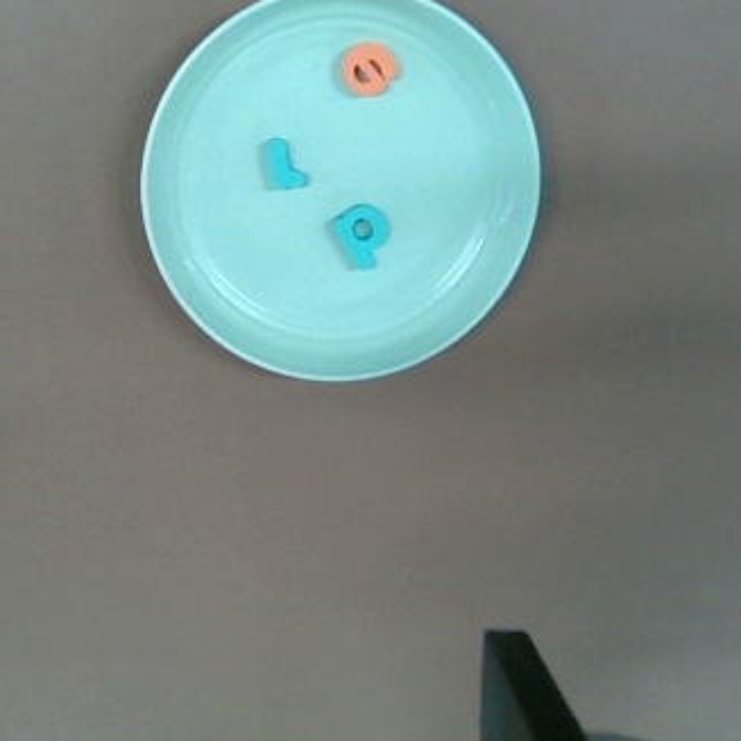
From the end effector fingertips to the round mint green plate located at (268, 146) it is 12.4in.
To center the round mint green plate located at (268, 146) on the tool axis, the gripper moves 0.1in to the right and 4.7in up.
